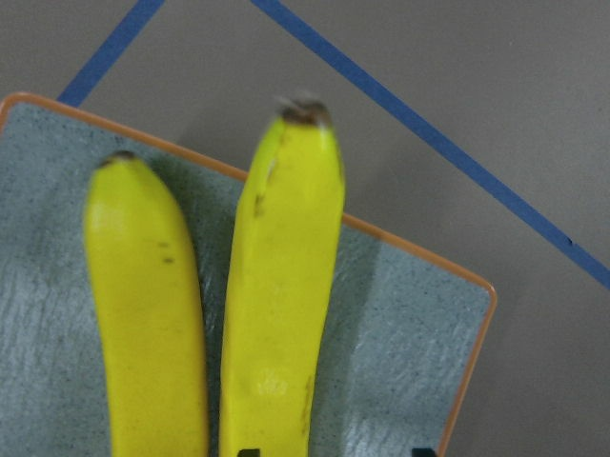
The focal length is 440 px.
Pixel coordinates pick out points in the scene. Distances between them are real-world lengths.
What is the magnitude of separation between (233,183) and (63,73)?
0.389 feet

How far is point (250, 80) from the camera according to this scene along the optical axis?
0.779ft

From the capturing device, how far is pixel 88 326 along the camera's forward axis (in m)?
0.167

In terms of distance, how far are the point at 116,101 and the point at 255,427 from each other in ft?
0.563

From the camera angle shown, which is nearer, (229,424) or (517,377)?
(229,424)

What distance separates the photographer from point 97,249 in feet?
0.499

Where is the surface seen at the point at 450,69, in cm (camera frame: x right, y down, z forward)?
(8.4, -9.3, 25.6)

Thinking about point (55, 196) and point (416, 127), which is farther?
point (416, 127)

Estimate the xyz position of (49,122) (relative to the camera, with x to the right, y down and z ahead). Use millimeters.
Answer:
(-93, -39, 161)

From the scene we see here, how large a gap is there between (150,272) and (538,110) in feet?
0.786

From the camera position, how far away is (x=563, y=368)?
0.267 meters

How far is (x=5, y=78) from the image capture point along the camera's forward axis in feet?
0.714

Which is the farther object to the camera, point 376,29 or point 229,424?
point 376,29

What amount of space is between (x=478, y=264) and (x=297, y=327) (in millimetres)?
142

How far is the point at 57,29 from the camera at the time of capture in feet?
0.728

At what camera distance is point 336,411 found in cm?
19.3

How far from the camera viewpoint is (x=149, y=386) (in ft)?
0.528

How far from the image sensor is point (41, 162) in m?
0.164

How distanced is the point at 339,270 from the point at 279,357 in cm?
4.7

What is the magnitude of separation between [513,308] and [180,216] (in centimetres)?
20.2

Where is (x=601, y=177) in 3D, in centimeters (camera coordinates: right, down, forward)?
(18.3, -3.3, 27.2)
